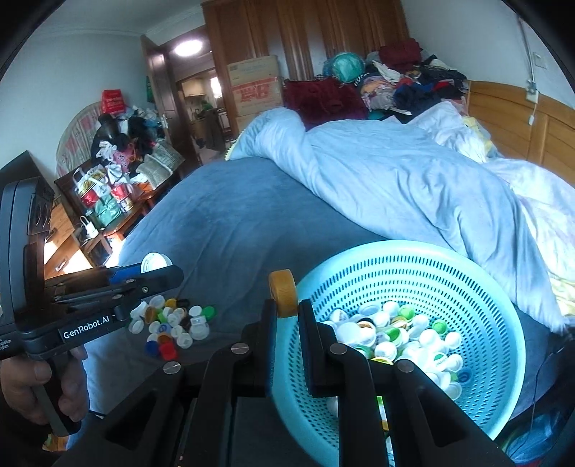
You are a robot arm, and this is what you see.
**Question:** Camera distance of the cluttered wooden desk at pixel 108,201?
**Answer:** 119.3 cm

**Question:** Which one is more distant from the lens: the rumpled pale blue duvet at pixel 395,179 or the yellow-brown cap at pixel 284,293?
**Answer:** The rumpled pale blue duvet

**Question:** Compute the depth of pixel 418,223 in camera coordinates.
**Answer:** 48.1 cm

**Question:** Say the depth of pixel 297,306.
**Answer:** 12.0 cm

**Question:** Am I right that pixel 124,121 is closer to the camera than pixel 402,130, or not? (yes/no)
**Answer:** No

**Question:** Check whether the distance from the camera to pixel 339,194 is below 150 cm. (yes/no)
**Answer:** Yes

